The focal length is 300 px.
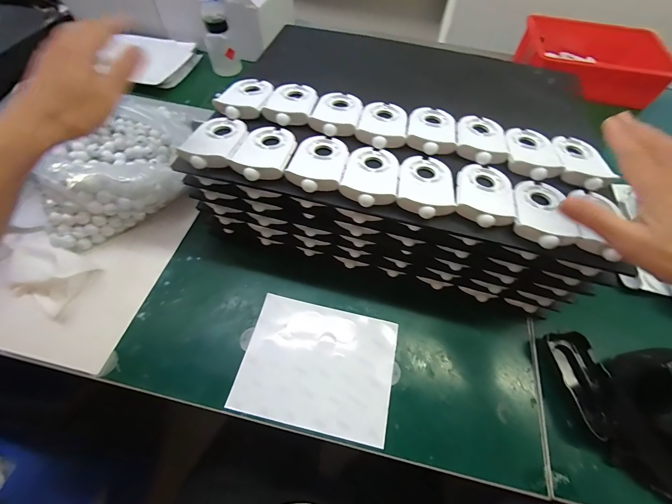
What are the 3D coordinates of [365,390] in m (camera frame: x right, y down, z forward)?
(0.033, 0.155, 0.340)

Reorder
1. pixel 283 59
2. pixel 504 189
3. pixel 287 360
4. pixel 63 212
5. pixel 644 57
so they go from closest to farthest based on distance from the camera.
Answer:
pixel 504 189 → pixel 287 360 → pixel 63 212 → pixel 283 59 → pixel 644 57

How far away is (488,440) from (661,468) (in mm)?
161

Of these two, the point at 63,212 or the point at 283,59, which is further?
the point at 283,59

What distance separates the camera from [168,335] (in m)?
0.368

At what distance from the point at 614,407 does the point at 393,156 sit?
36.6 centimetres

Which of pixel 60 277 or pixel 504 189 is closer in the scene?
pixel 504 189

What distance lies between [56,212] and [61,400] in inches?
34.60

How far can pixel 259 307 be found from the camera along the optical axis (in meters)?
0.390

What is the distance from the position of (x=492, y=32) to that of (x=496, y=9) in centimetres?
9.0

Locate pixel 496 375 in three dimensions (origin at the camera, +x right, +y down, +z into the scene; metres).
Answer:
(0.193, 0.148, 0.362)

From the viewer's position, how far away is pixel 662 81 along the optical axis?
0.638 m

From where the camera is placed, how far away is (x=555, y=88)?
1.510ft

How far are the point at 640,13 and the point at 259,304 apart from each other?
179.2cm

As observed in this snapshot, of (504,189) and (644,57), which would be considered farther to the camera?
(644,57)

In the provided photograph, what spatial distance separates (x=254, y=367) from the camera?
353 mm

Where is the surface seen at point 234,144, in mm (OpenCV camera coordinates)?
(-112, -120, 338)

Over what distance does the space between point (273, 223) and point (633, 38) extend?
934mm

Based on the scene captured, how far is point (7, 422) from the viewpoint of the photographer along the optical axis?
0.860 meters

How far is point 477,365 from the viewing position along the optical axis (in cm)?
36.6

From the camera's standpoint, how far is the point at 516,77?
48.0cm

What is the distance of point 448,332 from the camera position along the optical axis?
396mm

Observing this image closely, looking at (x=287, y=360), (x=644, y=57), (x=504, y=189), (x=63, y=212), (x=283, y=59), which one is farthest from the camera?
(x=644, y=57)
